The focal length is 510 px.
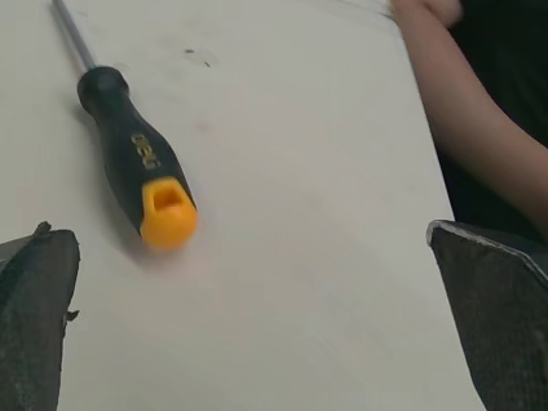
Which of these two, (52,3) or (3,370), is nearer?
(3,370)

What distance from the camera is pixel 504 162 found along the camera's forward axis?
0.47 m

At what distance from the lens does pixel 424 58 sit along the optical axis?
0.50 metres

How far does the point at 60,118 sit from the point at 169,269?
0.08 m

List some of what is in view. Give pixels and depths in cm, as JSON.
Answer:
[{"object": "screwdriver", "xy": [133, 155], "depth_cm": 17.0}]

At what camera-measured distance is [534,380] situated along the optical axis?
71 mm

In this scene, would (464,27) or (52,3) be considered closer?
(52,3)

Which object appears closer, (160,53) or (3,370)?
(3,370)

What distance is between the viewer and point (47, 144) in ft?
0.62

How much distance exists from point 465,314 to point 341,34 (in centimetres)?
27.7

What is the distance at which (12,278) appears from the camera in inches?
2.57

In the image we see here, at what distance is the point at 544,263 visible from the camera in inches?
2.81

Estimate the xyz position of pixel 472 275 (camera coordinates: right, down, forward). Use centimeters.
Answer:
(3.2, 1.2, 8.7)

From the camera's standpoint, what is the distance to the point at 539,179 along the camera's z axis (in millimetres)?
462

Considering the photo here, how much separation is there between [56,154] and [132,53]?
7.9cm

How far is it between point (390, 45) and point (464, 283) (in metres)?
0.29

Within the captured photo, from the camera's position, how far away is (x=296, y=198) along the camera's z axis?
0.21 m

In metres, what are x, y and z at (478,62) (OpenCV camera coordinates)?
(0.213, -0.150, 0.556)
